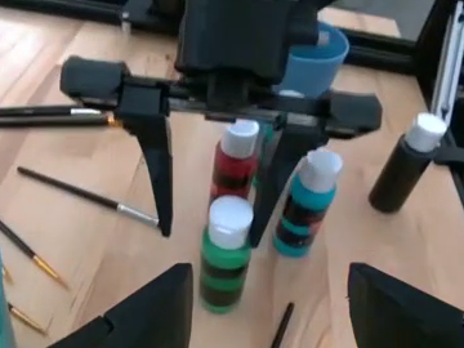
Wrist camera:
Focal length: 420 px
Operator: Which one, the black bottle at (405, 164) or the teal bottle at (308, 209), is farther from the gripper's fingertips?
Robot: black bottle
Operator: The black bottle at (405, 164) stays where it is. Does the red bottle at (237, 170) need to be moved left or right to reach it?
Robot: right
